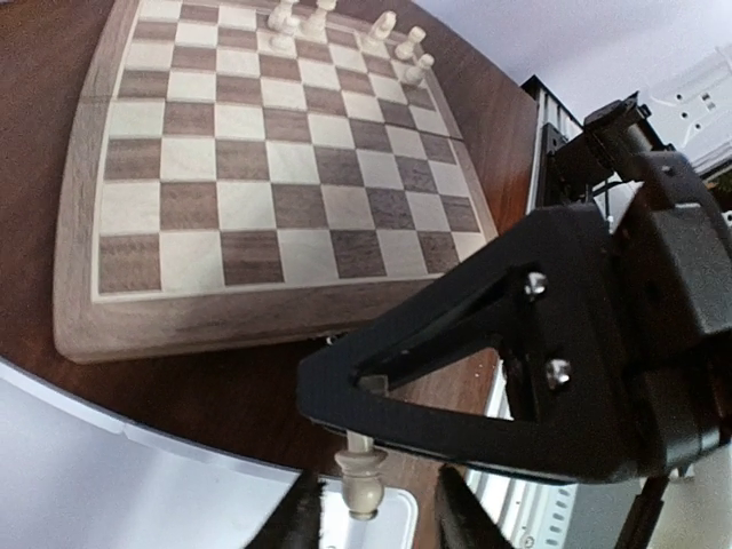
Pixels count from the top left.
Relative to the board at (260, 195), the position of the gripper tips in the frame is lower.
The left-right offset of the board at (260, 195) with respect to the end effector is 6.6 centimetres to the left.
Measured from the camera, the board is 19.7 centimetres away.
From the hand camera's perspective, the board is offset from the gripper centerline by 5.0 centimetres up.
